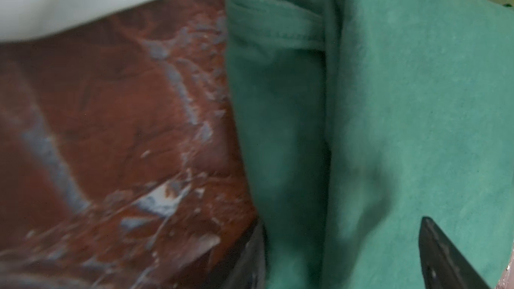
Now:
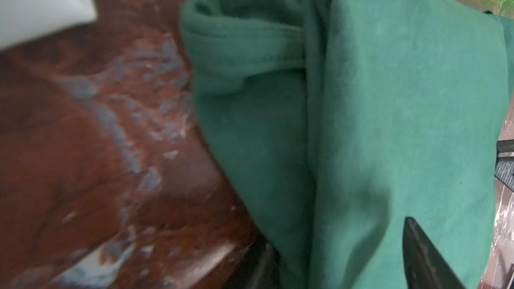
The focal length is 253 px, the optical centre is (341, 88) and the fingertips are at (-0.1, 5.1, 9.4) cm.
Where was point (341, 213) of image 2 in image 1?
[353, 177]
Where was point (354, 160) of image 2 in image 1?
[363, 131]
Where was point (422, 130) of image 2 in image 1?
[436, 115]
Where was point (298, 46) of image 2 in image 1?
[319, 30]
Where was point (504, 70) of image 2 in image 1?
out of view
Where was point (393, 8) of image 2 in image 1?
out of view
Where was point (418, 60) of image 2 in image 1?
[431, 48]
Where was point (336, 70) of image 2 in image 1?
[348, 51]
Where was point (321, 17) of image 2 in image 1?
[339, 8]
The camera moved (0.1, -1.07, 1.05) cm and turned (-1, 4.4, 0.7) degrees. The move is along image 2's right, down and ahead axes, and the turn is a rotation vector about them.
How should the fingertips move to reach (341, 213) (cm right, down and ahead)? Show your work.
In image 1: (353, 177)
Lens distortion: small
Without the rotation = (353, 177) rotated by (1, -4.4, -0.7) degrees = (335, 172)
Shift in y = 172 - 213 = -41 px
Pixels from centre = 172 - 88 = 84 px
Depth = (focal length * move down - pixels from centre * move ahead) / shift = (253 * (-1.07) - 84 * 1.05) / (-41) = (-270.71 - 88.2) / (-41) = -358.91 / (-41) = 8.8 cm
Right of the camera ~ 0.0 cm
Down from the camera ~ 4.1 cm
Offset = (right, down, depth) - fingertips = (0.0, 4.1, 8.8) - (-0.1, 5.1, 9.4) = (0.1, -1.0, -0.6) cm
Would the fingertips close on that exact spot? maybe
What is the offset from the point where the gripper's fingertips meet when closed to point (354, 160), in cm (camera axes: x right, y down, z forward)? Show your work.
In image 1: (363, 131)
Lens distortion: small
Without the rotation = (363, 131) rotated by (1, -4.4, -0.7) degrees = (344, 126)
Shift in y = 126 - 160 = -34 px
Pixels from centre = 126 - 88 = 38 px
Depth = (focal length * move down - pixels from centre * move ahead) / shift = (253 * (-1.07) - 38 * 1.05) / (-34) = (-270.71 - 39.9) / (-34) = -310.61 / (-34) = 9.1 cm
Right of the camera = (x - centre x) * depth / focal length = (354 - 341) * 9.1 / 253 = 0.5 cm
Down from the camera = (y - centre y) * depth / focal length = (160 - 88) * 9.1 / 253 = 2.6 cm
Offset = (right, down, depth) - fingertips = (0.5, 2.6, 9.1) - (-0.1, 5.1, 9.4) = (0.6, -2.5, -0.3) cm
Would the fingertips close on that exact spot? no
